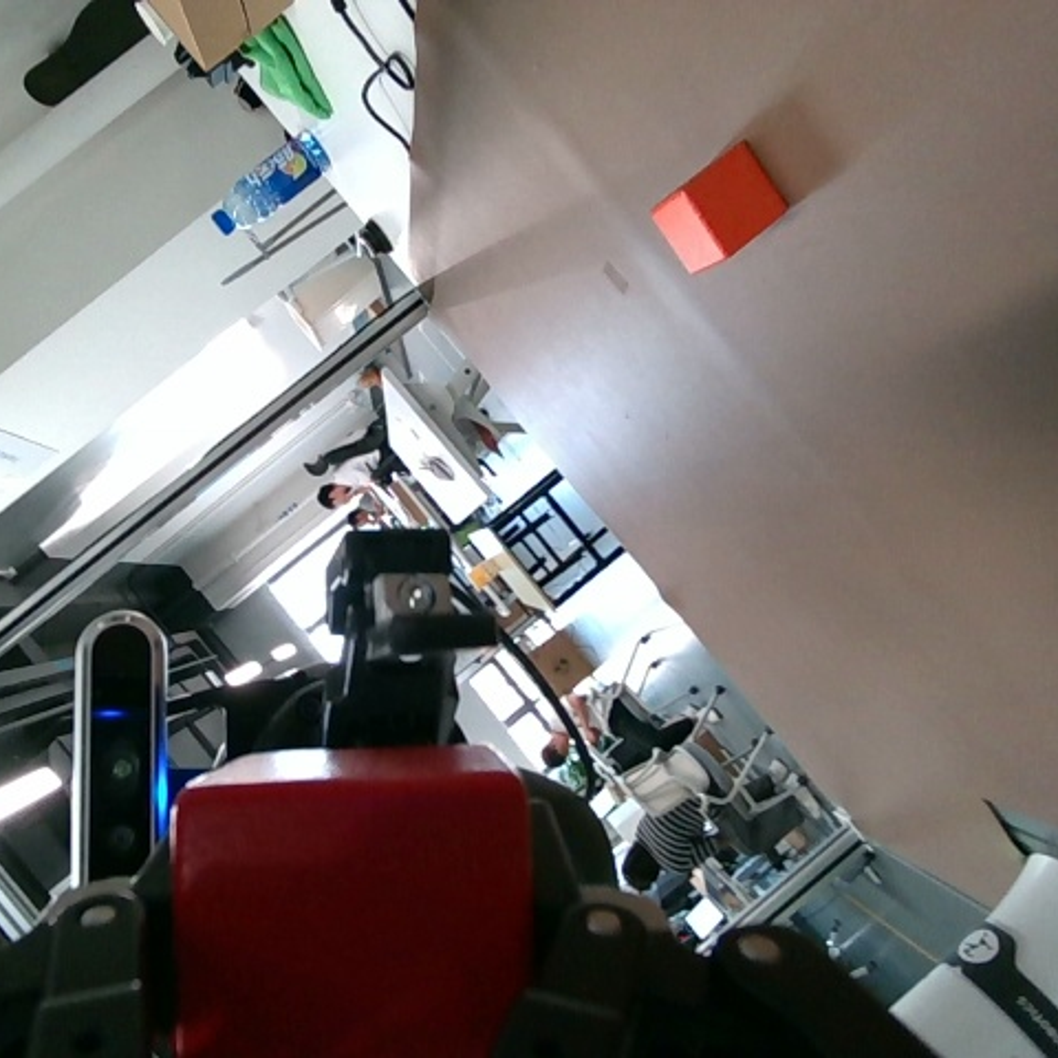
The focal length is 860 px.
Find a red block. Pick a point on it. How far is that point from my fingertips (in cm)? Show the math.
Where the fingertips would meet: at (377, 843), depth ≈ 16.4 cm
Red block: at (728, 203), depth ≈ 49.8 cm
Forward = object depth − fingertip depth = 49.8 − 16.4 = 33.4 cm
Right of the fingertips ≈ 18.4 cm
Down from the fingertips ≈ -25.3 cm
Distance = √(forward² + right² + down²) = √(33.4² + 18.4² + (-25.3)²) = 45.8 cm
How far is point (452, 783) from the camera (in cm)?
13.1
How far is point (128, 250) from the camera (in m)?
2.627
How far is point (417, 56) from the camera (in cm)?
80.9
